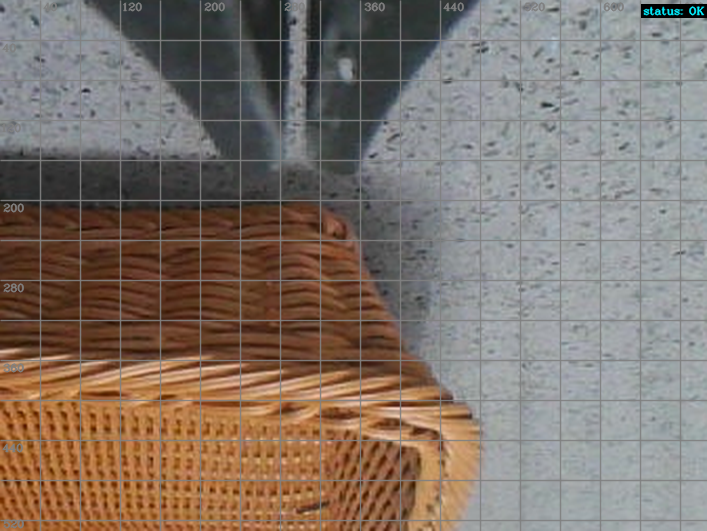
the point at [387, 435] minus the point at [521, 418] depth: -6.7 inches
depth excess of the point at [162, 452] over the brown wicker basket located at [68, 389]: 7.6 inches
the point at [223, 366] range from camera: 8.3 inches
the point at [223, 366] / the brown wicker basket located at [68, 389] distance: 1.3 inches
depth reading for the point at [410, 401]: 8.5 inches
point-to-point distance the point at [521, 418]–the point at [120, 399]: 8.3 inches
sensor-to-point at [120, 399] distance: 8.5 inches
